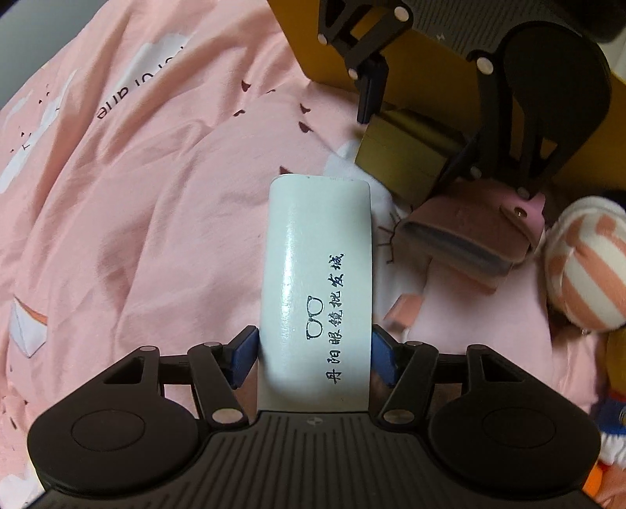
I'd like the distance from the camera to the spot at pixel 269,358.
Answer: 4.9 inches.
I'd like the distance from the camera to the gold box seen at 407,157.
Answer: 6.2 inches.
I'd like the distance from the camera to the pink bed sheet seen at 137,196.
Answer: 8.1 inches.
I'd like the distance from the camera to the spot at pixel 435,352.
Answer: 3.5 inches.
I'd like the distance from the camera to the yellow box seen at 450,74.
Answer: 5.2 inches.
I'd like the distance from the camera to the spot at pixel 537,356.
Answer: 5.6 inches.
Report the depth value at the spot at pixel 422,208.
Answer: Close to 5.8 inches.
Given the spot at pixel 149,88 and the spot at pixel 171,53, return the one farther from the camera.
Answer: I'd go with the spot at pixel 171,53.
